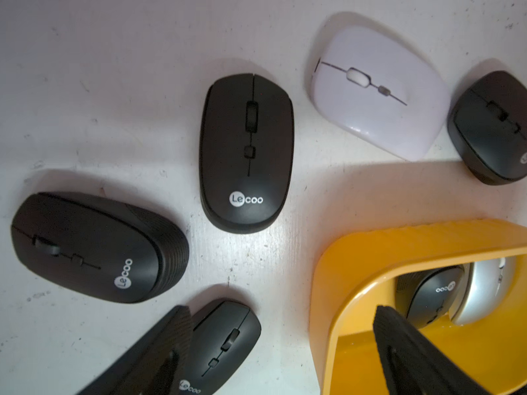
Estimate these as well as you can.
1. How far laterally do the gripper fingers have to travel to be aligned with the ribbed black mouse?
That's 10.8 cm left.
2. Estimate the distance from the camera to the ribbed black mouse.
Roughly 12.8 cm from the viewpoint.
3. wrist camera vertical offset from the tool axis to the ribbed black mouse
Moving 0.5 cm up aligns it.
